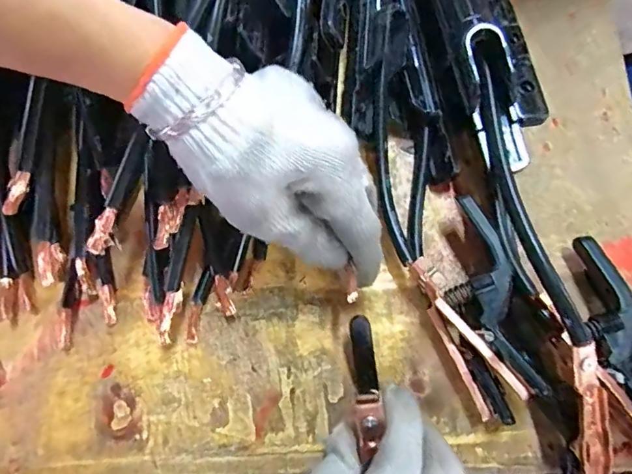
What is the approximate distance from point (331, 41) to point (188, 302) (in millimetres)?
188

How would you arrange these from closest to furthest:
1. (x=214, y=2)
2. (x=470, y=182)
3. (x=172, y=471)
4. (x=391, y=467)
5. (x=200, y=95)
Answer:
1. (x=200, y=95)
2. (x=391, y=467)
3. (x=214, y=2)
4. (x=172, y=471)
5. (x=470, y=182)

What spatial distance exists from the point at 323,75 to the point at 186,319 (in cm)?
18.2

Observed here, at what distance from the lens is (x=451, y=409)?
28.8 cm

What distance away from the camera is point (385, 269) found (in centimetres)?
30.8

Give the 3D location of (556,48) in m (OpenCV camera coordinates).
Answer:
(0.175, -0.137, 0.342)

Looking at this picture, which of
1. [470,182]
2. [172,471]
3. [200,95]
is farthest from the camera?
[470,182]

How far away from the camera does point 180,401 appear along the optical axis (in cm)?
29.5

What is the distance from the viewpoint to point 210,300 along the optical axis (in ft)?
1.00

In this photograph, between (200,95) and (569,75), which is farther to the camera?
(569,75)

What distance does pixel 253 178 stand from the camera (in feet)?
0.68

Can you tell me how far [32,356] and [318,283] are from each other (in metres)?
0.19

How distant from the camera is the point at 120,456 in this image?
0.943 ft

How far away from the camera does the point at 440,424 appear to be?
0.945 feet

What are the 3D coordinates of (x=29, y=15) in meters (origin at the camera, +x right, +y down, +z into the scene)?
(-0.108, -0.083, 0.178)

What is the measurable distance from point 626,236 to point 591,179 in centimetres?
4.3

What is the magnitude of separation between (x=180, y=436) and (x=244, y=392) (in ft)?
0.15

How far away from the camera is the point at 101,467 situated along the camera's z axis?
28.7 centimetres

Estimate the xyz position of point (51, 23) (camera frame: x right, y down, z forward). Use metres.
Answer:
(-0.102, -0.083, 0.182)

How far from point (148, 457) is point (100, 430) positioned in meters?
0.04

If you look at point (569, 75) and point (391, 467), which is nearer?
point (391, 467)

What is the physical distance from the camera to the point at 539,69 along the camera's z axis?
13.30 inches

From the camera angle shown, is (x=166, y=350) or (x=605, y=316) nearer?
(x=605, y=316)
